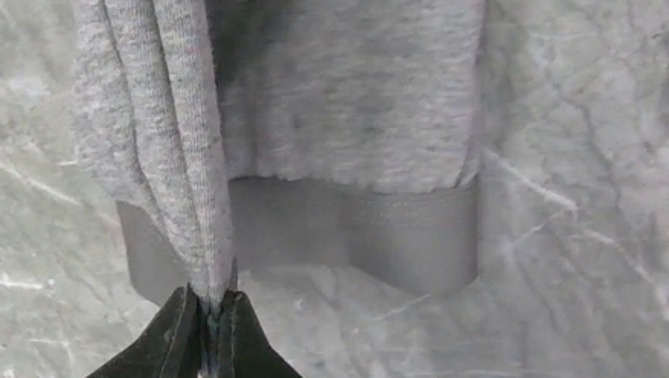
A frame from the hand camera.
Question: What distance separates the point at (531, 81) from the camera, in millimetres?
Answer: About 186 mm.

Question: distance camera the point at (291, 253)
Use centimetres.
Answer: About 20.9 cm.

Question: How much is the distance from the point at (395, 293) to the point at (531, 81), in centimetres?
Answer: About 7.4 cm.

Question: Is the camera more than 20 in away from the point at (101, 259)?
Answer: No.

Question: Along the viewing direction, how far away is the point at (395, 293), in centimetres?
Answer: About 21.3 cm.

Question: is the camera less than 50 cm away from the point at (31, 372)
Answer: Yes.

